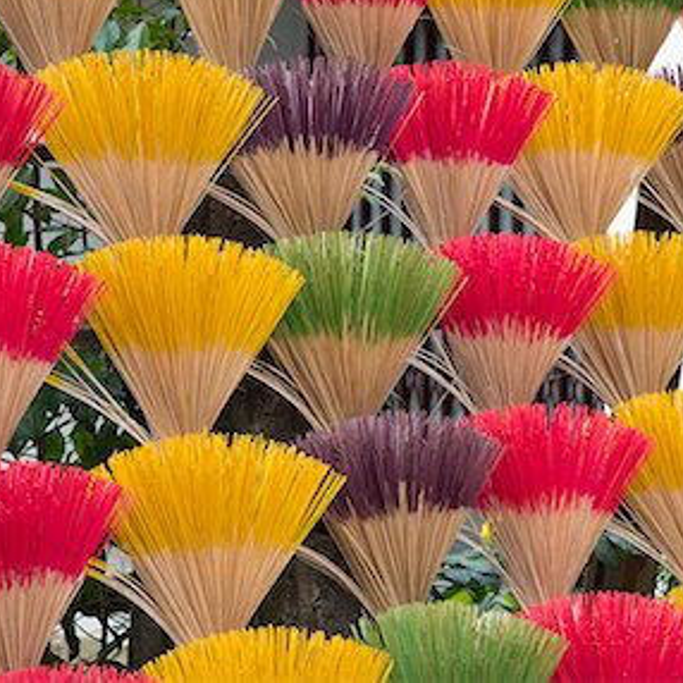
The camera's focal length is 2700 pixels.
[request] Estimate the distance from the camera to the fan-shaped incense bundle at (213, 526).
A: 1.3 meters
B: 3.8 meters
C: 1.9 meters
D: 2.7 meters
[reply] B
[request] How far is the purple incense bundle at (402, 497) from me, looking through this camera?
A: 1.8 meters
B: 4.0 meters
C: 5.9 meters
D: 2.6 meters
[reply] B
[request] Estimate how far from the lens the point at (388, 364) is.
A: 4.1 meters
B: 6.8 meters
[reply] A
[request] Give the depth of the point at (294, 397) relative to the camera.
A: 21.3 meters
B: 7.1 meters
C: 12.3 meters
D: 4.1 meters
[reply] D
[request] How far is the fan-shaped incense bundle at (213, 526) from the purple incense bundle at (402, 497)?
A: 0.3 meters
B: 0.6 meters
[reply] A
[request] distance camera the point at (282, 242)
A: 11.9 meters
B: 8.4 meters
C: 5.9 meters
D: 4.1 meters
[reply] D
